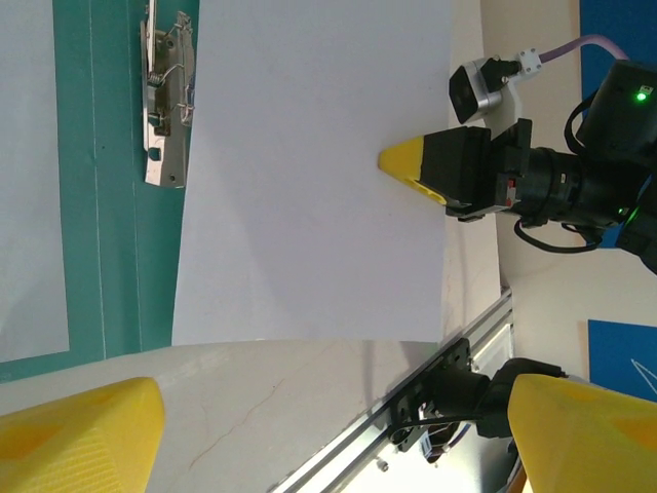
Range to pixel (625, 189)? A rough figure will do.
about 0.31 m
Range to pixel (250, 195)? A rough figure will do.
about 0.29 m
Range to pixel (348, 332)? A rough figure will do.
about 0.32 m
Range to pixel (453, 295)? A rough figure will do.
about 0.58 m
Range to pixel (578, 268)? A rough figure will do.
about 0.68 m
Range to pixel (369, 118)? A rough figure will do.
about 0.33 m
Along the viewing direction, how far away is pixel (534, 236)? A rough figure will do.
about 0.72 m
Give me the direct distance from pixel (348, 332) to pixel (250, 195). A rough figure will do.
about 0.13 m
